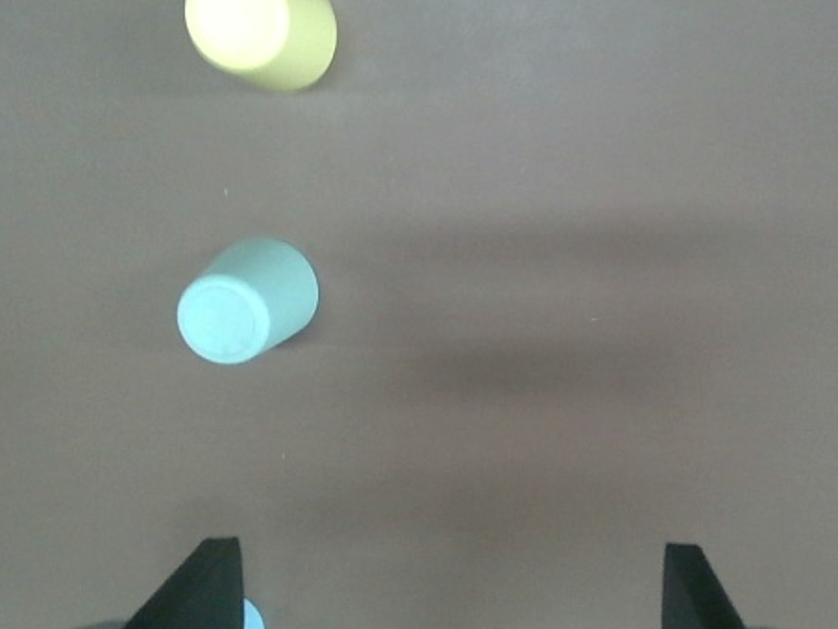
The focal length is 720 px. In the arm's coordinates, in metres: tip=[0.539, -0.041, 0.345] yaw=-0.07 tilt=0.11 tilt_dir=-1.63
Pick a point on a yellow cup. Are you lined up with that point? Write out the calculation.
Yellow cup: at (263, 26)
Spot straight below the gripper: (486, 271)
Offset right in the picture ≈ -0.114 m
Offset up in the picture ≈ 0.152 m
Picture right, in the arm's axes = (cos(yaw), sin(yaw)) = (cos(-0.07), sin(-0.07)) = (0.998, -0.070)
Picture up, in the arm's axes = (-sin(yaw), cos(yaw)) = (0.070, 0.998)
Move = offset right × picture right + offset up × picture up = -0.114 × (0.998, -0.070) + 0.152 × (0.070, 0.998) = (-0.103, 0.160) m
New position = tip + move = (0.539, -0.041) + (-0.103, 0.160) = (0.436, 0.119) m
Distance to move = √((-0.103)² + 0.160²) = 0.190 m
Lined up (within 0.02 m)? 0.190 ≥ 0.02, so no
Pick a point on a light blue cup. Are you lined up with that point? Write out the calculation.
Light blue cup: at (254, 296)
Spot straight below the gripper: (486, 271)
Offset right in the picture ≈ -0.133 m
Offset up in the picture ≈ 0.005 m (measured in the arm's xy plane; from this camera angle, the point appears below the landing spot)
Picture right, in the arm's axes = (cos(yaw), sin(yaw)) = (cos(-0.07), sin(-0.07)) = (0.998, -0.070)
Picture up, in the arm's axes = (-sin(yaw), cos(yaw)) = (0.070, 0.998)
Move = offset right × picture right + offset up × picture up = -0.133 × (0.998, -0.070) + 0.005 × (0.070, 0.998) = (-0.132, 0.014) m
New position = tip + move = (0.539, -0.041) + (-0.132, 0.014) = (0.407, -0.027) m
Distance to move = √((-0.132)² + 0.014²) = 0.133 m
Lined up (within 0.02 m)? 0.133 ≥ 0.02, so no
